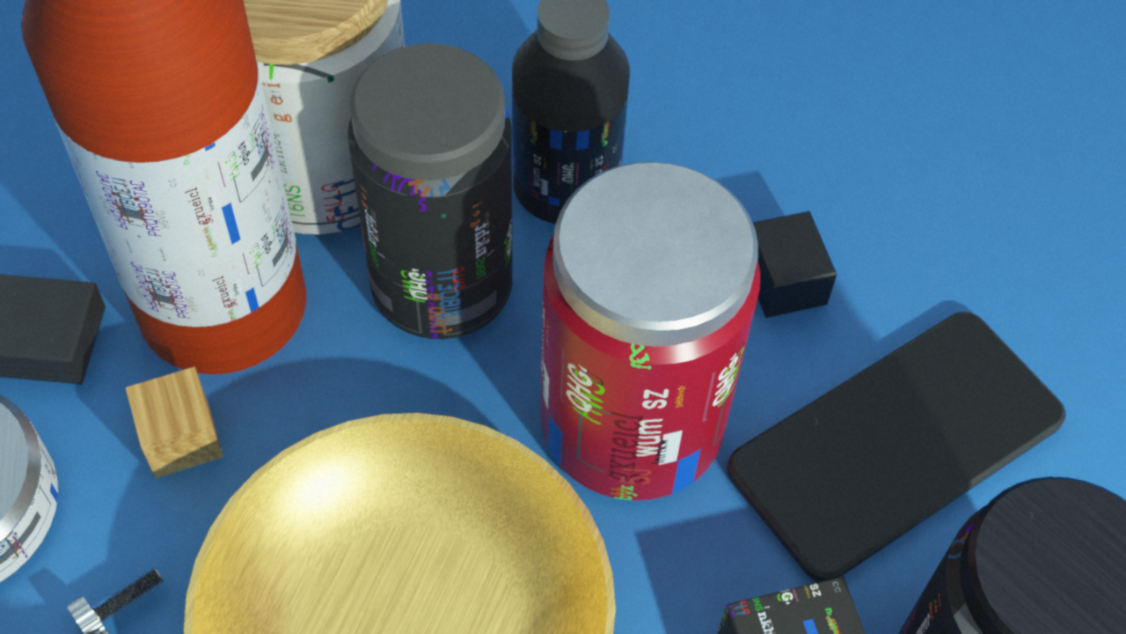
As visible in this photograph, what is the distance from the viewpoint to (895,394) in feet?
2.159

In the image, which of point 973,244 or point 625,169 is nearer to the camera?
point 625,169

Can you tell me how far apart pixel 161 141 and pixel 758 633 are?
281mm

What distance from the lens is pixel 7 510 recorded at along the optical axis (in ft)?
1.936

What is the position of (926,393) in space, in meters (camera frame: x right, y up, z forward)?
(0.158, -0.033, 0.659)

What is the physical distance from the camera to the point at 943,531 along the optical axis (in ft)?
2.078

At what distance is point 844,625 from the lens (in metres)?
0.568

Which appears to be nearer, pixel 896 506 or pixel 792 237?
pixel 896 506

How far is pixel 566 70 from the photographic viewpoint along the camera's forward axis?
63.5 centimetres

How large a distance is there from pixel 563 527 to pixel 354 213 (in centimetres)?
18.4

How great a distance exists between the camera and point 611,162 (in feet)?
2.252

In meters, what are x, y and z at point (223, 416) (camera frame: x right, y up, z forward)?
(-0.146, -0.043, 0.654)

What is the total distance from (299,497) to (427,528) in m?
0.054

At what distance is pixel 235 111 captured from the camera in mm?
543

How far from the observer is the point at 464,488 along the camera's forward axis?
2.046 feet

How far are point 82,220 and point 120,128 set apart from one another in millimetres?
200

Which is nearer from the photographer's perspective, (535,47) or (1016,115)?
(535,47)
